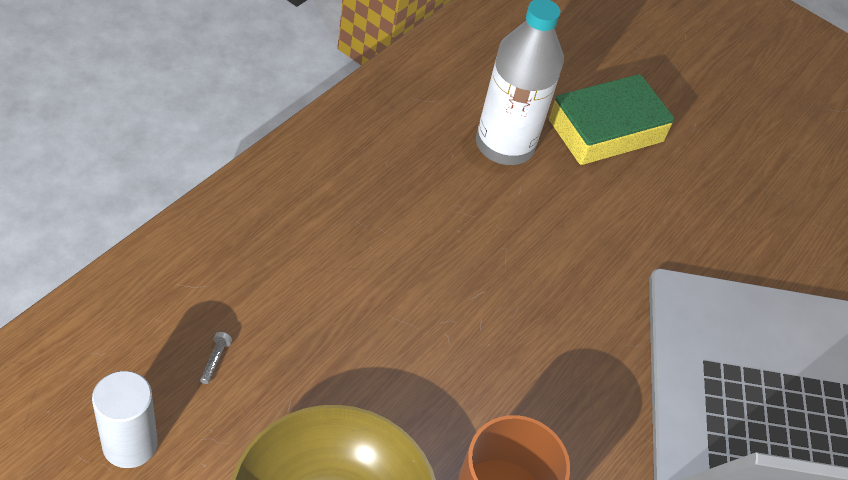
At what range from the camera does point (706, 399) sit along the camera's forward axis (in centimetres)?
97.9

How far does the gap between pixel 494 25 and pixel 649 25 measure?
19.2 cm

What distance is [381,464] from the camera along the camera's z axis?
89.5 cm

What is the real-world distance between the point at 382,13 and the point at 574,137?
3.388 ft

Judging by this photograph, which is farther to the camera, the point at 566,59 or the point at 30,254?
the point at 30,254

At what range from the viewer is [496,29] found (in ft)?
4.14

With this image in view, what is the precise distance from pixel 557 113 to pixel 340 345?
0.37 meters

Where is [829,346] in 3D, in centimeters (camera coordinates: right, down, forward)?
(38.5, 10.1, 103.6)

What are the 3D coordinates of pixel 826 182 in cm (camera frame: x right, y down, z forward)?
(43.7, -6.2, 118.5)

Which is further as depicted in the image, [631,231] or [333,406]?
[631,231]

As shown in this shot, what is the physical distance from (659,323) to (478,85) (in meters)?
0.34

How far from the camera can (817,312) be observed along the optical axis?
3.473 feet

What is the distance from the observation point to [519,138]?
1104mm

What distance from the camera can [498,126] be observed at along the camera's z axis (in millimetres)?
1098

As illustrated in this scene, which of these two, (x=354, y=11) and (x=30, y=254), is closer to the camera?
(x=30, y=254)

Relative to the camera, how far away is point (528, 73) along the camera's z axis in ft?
3.39

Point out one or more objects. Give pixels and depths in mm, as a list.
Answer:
- sponge (610, 119): 1144 mm
- bolt (215, 355): 940 mm

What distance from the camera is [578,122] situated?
1.14 metres
